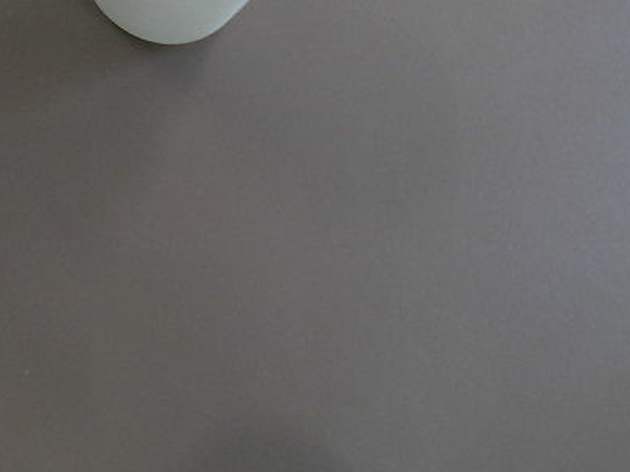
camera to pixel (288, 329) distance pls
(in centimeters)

26.2 centimeters

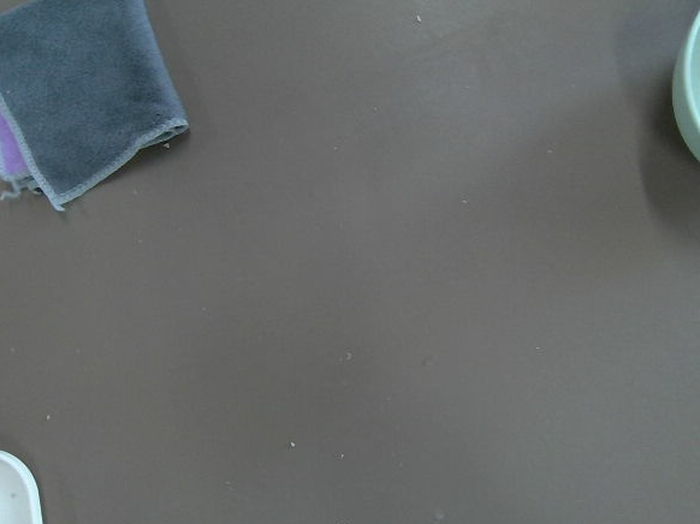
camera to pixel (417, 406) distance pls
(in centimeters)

34.1 centimeters

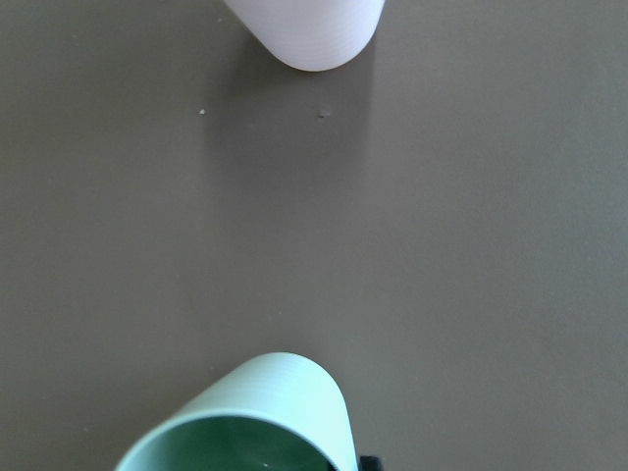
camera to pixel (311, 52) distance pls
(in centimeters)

18.0 centimeters

